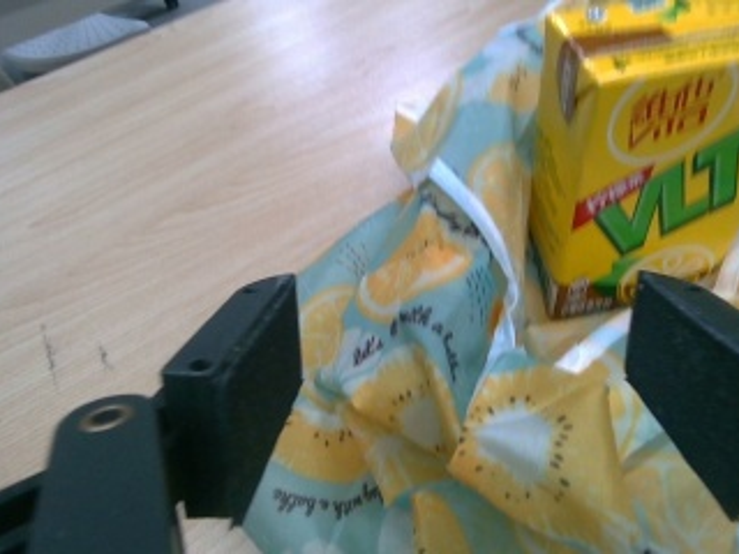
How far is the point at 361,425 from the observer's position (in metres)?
0.159

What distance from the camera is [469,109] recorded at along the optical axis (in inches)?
7.04

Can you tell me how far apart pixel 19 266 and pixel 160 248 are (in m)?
0.078

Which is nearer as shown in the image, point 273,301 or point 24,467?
point 273,301

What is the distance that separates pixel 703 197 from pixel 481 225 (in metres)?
0.070

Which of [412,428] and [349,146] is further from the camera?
[349,146]

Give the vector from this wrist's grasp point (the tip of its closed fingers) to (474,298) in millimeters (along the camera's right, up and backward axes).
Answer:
(12, 1, -38)

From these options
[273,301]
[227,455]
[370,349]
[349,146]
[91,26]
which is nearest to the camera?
[227,455]

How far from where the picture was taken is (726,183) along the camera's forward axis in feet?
0.475

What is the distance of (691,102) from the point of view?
0.404 ft

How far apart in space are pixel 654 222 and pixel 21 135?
1.319 ft

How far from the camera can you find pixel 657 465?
133mm

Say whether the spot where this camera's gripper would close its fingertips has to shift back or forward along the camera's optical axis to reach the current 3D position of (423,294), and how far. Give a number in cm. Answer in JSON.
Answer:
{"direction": "forward", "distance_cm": 4.1}

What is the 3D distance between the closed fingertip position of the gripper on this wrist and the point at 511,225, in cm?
5.9

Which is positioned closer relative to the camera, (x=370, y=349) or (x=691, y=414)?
(x=691, y=414)

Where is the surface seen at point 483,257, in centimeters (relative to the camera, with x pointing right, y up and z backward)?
(3.6, 0.6, -15.3)

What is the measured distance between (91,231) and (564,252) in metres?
0.252

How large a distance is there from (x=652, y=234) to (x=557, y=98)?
5.7 centimetres

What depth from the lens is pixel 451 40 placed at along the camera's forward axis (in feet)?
1.151

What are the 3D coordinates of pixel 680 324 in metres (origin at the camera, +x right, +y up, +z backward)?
(0.052, -0.008, -0.079)

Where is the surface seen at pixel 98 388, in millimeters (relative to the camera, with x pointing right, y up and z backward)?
(-114, -47, -222)

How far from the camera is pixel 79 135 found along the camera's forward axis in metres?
0.354

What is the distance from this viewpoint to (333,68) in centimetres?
35.4

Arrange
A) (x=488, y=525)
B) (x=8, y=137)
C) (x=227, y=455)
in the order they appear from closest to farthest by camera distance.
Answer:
1. (x=227, y=455)
2. (x=488, y=525)
3. (x=8, y=137)

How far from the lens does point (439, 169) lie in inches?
6.63

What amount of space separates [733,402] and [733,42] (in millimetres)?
102

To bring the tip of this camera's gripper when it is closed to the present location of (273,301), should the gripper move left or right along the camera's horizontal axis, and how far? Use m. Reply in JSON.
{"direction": "left", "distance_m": 0.037}
